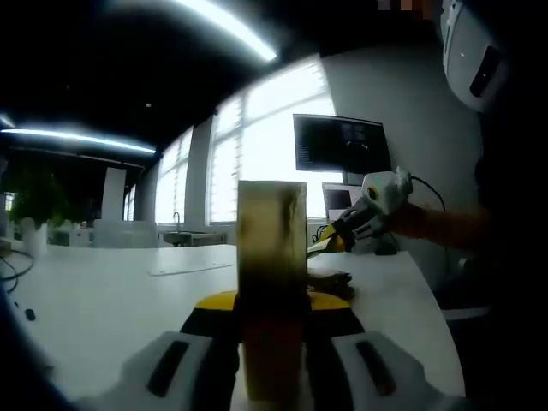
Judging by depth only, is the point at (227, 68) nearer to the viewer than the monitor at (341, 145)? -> No.
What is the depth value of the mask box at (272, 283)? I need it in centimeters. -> That's 8.8 cm.
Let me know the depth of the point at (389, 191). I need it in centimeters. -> Somewhere near 23.3 cm.
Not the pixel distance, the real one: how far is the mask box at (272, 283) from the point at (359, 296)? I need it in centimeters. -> It's about 26.1 cm.
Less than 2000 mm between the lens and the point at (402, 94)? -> Yes.
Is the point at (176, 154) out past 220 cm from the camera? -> Yes.
